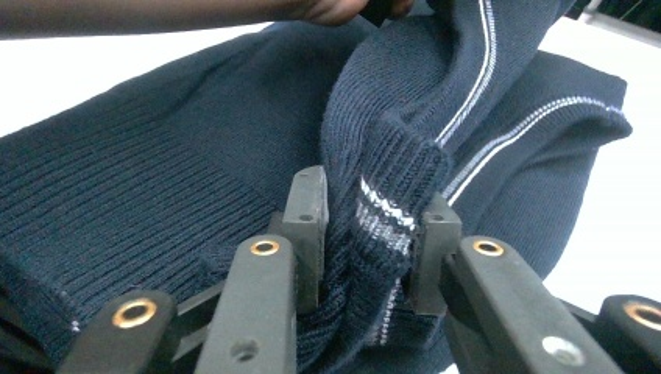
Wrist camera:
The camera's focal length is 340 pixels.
estimated 3D distance, point (127,312) to point (258,351) = 2.7 centimeters.
distant one of point (127,312), point (633,106) = Point (633,106).
depth to point (340,17) = 15.4 centimeters.
